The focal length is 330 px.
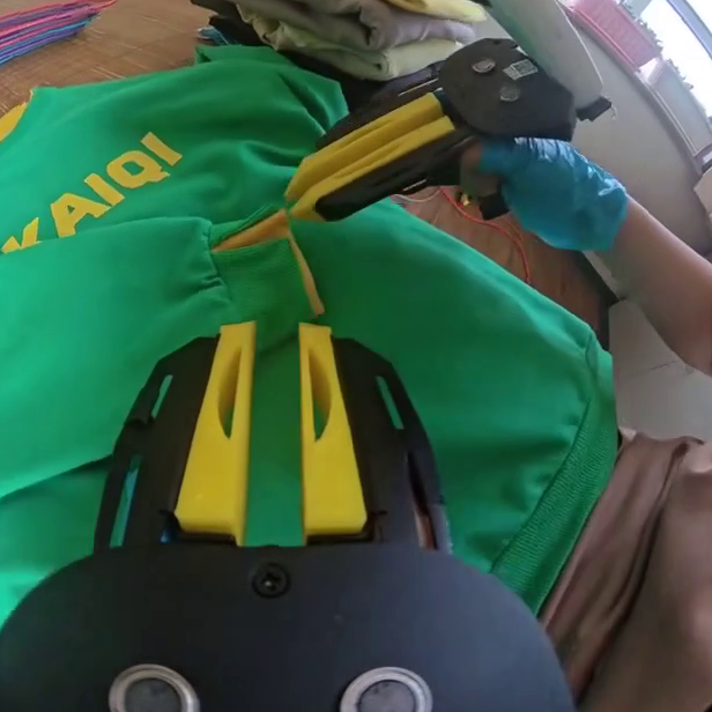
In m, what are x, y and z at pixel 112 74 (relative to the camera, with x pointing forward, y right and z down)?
(0.254, -0.317, -0.392)

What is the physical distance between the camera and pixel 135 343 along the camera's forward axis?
0.200 meters

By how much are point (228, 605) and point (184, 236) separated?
0.824 feet

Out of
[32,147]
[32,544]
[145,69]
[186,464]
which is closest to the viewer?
[186,464]

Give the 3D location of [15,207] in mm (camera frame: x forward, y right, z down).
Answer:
(168, -308, -134)

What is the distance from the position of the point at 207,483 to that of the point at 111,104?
1.272 feet

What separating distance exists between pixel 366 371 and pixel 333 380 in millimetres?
11

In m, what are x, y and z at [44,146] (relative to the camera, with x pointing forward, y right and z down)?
(0.183, -0.310, -0.215)

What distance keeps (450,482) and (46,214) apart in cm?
40.2

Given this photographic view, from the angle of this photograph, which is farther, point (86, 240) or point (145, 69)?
point (145, 69)

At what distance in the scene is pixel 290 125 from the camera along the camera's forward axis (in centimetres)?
26.1

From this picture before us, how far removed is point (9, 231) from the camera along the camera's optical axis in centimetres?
16.4

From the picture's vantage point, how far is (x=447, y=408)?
0.233m

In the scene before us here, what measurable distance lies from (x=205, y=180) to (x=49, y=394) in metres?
0.226

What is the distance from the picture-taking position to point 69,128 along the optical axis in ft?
0.638

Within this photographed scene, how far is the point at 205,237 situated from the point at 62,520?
23.7 centimetres

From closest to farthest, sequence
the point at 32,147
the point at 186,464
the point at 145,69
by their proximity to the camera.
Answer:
the point at 186,464 → the point at 32,147 → the point at 145,69

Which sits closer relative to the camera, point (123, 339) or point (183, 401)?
point (183, 401)

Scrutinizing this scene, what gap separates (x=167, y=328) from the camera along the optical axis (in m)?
0.212

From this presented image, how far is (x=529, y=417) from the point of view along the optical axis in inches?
9.08

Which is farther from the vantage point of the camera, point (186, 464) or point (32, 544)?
point (32, 544)

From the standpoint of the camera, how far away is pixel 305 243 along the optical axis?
253 mm

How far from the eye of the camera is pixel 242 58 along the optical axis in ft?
0.866
